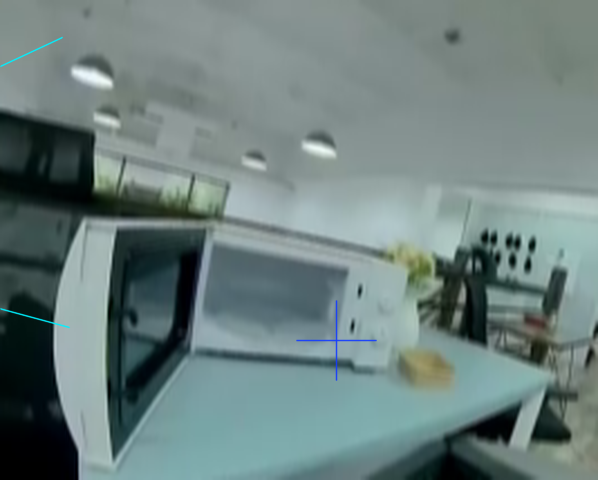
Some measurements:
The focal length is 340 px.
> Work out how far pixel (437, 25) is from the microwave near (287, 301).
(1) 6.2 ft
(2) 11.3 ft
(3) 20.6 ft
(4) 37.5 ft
2
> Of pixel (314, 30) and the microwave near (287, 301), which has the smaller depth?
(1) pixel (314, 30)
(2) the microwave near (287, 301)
2
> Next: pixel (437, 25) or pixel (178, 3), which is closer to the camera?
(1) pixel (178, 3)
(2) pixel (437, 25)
2
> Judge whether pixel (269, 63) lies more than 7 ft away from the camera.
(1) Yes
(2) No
1
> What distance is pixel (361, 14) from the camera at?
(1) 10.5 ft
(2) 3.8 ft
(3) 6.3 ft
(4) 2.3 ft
1
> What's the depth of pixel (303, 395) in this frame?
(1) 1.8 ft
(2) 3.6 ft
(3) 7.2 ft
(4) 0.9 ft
1
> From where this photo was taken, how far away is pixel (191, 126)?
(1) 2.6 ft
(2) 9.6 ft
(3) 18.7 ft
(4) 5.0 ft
3
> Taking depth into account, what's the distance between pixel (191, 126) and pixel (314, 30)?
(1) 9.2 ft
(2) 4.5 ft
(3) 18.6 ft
1
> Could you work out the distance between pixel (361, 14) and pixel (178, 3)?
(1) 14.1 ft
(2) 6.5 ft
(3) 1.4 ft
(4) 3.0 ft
2
